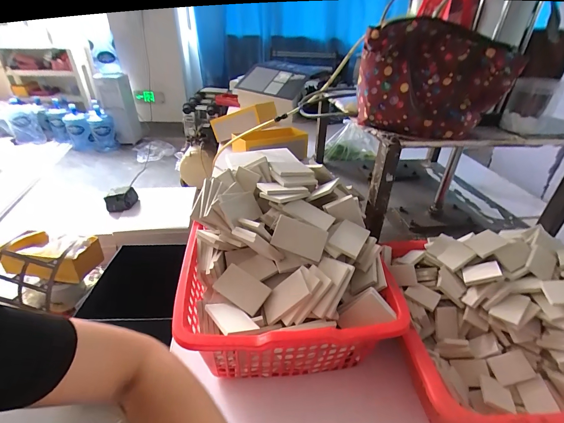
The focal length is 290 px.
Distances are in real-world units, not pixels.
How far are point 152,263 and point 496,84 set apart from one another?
1.13 m

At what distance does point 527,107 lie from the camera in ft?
1.92

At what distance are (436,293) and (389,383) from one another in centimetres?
17.3

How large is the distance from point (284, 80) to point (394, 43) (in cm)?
125.6

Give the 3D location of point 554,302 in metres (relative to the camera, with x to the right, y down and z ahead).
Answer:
(0.402, 0.134, 0.431)

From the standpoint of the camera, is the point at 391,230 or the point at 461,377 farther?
the point at 391,230

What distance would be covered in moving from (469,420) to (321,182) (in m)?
0.46

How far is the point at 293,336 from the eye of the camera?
1.280 ft

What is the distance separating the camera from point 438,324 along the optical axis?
519 millimetres

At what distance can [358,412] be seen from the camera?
1.540 ft

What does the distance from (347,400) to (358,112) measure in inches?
21.70

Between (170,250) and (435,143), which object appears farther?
(170,250)

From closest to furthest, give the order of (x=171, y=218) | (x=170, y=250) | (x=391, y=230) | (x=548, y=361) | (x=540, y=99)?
(x=548, y=361) < (x=540, y=99) < (x=391, y=230) < (x=170, y=250) < (x=171, y=218)

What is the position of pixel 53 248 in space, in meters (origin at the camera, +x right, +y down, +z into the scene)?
(-0.831, 0.134, 1.064)

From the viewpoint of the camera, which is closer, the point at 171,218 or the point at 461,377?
the point at 461,377

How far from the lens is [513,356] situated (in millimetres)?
459

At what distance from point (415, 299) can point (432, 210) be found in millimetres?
360

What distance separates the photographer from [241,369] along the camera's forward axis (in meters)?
0.48

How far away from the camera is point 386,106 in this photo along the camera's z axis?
0.56 metres

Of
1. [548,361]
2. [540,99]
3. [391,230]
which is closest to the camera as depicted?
[548,361]

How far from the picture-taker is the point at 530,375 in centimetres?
44.5

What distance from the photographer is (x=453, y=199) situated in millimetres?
943

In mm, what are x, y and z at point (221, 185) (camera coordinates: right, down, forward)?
(-118, -50, 567)
